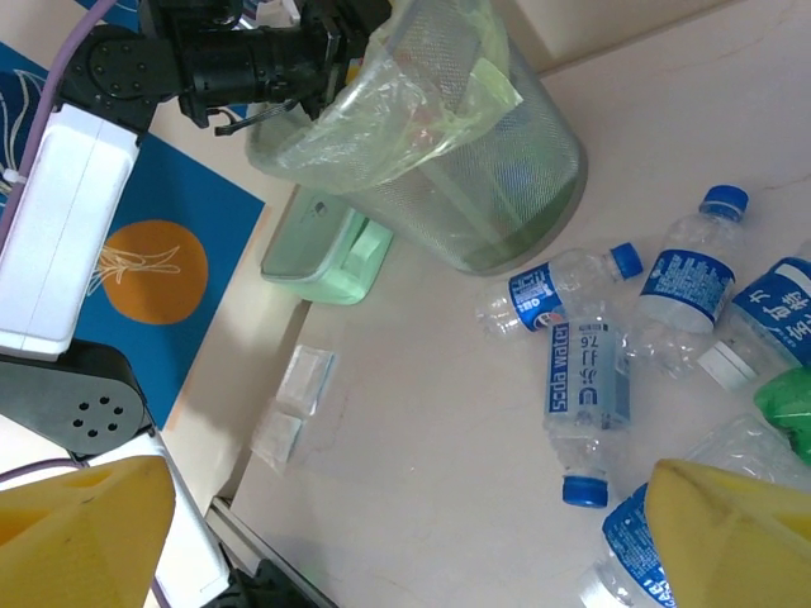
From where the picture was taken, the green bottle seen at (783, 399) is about 29 centimetres away.
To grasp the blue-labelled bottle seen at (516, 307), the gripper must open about 5 centimetres.
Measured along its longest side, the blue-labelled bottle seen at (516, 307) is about 15 centimetres.
